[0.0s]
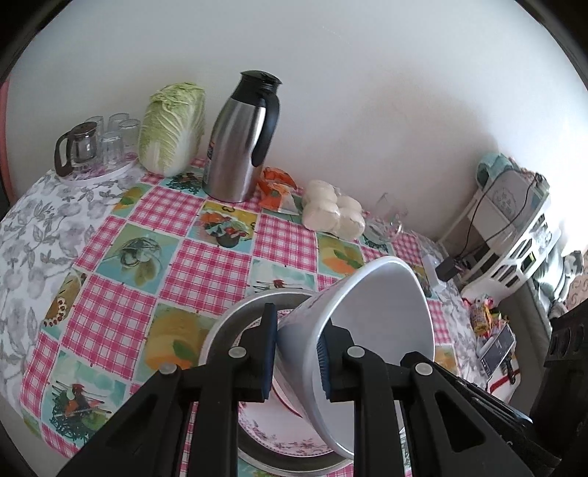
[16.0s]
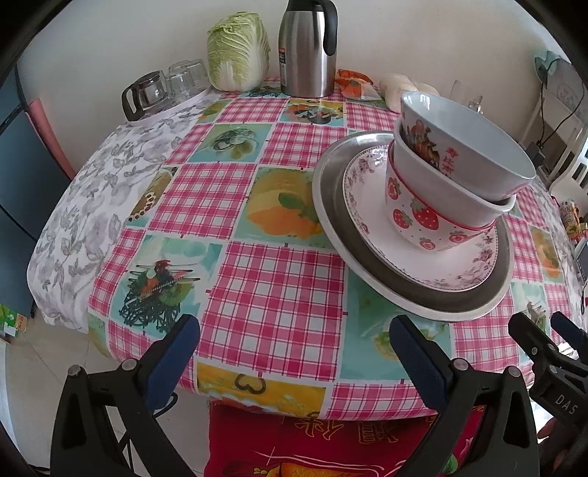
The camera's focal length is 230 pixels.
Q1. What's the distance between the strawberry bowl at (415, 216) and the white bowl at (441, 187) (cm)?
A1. I'd say 4 cm.

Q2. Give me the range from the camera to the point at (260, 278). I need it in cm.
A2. It's about 21 cm away.

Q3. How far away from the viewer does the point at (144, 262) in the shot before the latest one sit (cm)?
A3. Looks like 29 cm.

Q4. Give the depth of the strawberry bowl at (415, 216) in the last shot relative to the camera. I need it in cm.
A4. 15 cm from the camera.

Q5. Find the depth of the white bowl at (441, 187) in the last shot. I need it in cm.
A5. Its depth is about 11 cm.

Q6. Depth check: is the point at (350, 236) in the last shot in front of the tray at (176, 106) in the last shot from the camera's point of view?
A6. Yes.

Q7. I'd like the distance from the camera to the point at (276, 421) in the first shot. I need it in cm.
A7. 19 cm.

